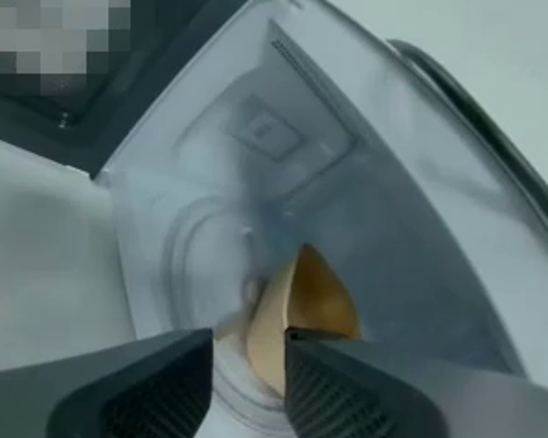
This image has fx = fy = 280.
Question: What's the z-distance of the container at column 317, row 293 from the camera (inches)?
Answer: 14.9 inches

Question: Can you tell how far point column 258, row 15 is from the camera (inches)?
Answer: 6.8 inches

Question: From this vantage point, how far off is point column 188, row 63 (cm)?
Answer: 18.6 centimeters

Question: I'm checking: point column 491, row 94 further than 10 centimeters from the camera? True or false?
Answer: True

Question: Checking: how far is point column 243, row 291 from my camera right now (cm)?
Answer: 28.2 centimeters

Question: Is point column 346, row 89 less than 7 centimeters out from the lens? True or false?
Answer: False

